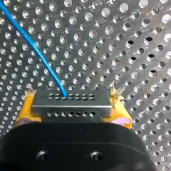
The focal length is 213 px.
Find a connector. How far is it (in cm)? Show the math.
Position in the image: (70, 111)
Opposite edges: (32, 108), (109, 104)
Size in the image = sqrt((109 - 32)^2 + (108 - 104)^2) = 77 px
Physical size: about 4.3 cm
Depth = focal length * physical size / size in the image = 213 * 4.3 / 77 = 11.9 cm
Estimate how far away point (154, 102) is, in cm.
27.2
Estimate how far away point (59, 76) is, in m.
0.30
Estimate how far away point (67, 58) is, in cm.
28.2
